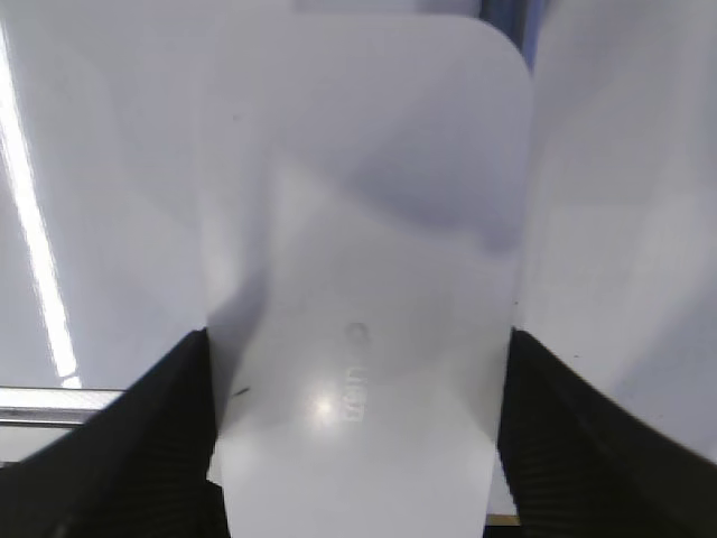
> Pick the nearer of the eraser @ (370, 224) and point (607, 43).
eraser @ (370, 224)
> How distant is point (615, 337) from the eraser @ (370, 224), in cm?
17.3
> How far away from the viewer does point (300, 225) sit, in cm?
10.1
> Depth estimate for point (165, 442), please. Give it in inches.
3.4
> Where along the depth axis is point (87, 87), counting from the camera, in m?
0.185
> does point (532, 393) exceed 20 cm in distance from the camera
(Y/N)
N
